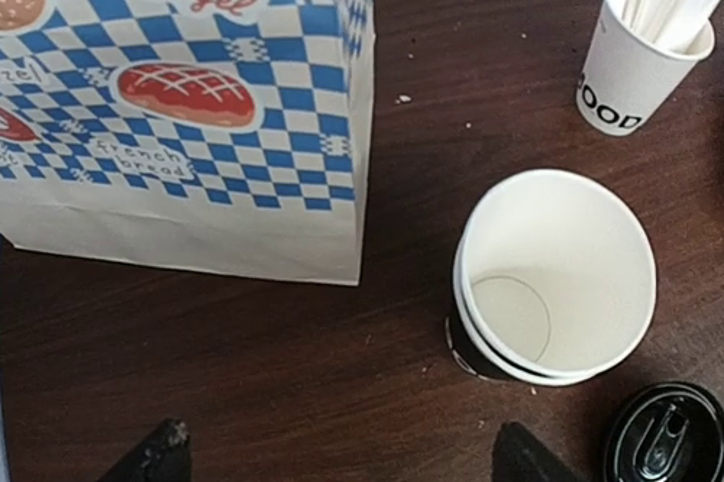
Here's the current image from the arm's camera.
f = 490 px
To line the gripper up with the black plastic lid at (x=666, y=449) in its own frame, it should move 20.0 cm right and 14.7 cm down.
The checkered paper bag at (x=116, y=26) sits 13.4 cm from the gripper's fingertips.
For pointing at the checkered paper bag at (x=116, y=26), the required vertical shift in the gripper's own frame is up.
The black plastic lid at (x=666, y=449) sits 26.1 cm from the gripper's fingertips.
